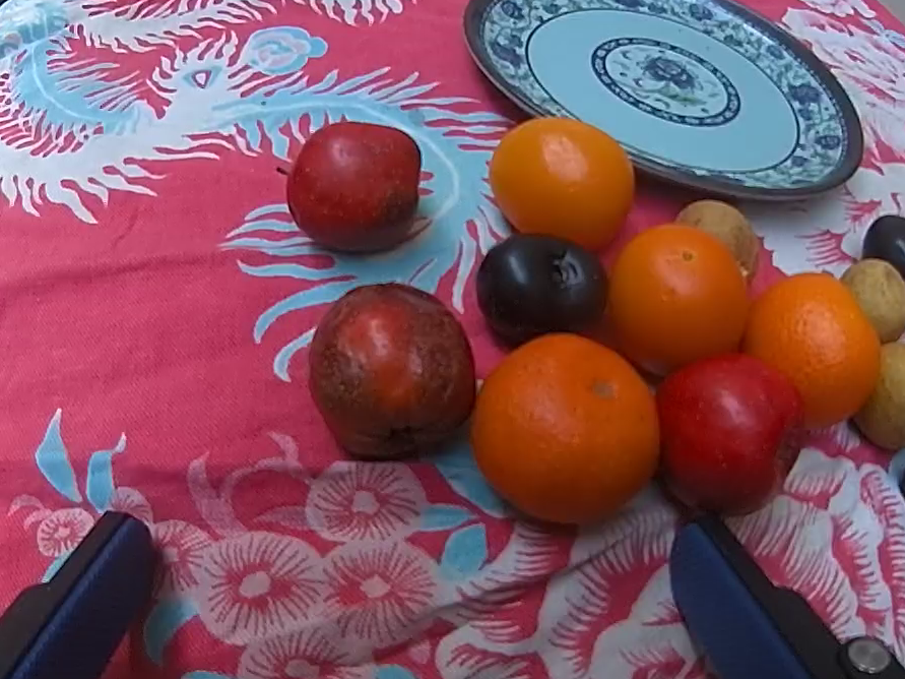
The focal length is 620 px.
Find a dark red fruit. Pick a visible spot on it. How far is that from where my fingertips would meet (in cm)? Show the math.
Where the fingertips would meet: at (407, 504), depth ~ 13.1 cm
Dark red fruit: at (394, 369), depth ~ 10.3 cm
Forward = object depth - fingertip depth = 10.3 - 13.1 = -2.8 cm
Right of the fingertips ~ -0.2 cm
Down from the fingertips ~ -3.0 cm
Distance = sqrt(forward**2 + right**2 + down**2) = sqrt((-2.8)**2 + (-0.2)**2 + (-3.0)**2) = 4.1 cm
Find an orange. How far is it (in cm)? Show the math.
Location: (564, 425)
Edges: (499, 363), (632, 496)
Apparent size = sqrt((632 - 499)**2 + (496 - 363)**2) = 188 px
Actual size ~ 3.2 cm
Distance from the camera = focal length * actual size / apparent size = 620 * 3.2 / 188 = 10.6 cm
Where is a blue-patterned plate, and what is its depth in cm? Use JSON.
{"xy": [716, 104], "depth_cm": 18.6}
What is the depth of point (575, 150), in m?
0.131
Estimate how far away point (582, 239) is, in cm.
13.6
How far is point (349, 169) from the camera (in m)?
0.130
